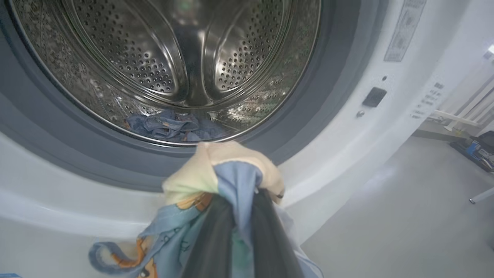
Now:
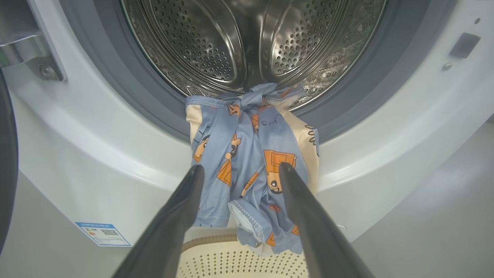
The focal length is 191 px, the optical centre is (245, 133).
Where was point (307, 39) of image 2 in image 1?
[249, 59]
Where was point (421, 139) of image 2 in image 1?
[340, 172]
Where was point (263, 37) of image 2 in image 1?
[205, 52]
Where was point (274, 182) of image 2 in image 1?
hidden
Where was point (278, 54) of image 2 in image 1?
[222, 71]
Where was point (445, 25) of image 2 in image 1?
[359, 80]
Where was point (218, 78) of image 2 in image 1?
[157, 89]
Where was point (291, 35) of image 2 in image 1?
[234, 54]
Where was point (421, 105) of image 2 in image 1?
[339, 143]
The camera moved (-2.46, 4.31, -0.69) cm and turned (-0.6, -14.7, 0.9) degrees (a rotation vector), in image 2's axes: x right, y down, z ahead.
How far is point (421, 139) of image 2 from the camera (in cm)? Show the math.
Same point in image 1: (340, 172)
Lens distortion: too large to triangulate
Depth by eye ~ 23.2 cm
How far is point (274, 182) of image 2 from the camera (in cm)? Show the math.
Same point in image 1: hidden, so can't triangulate
Depth by eye ~ 21.3 cm
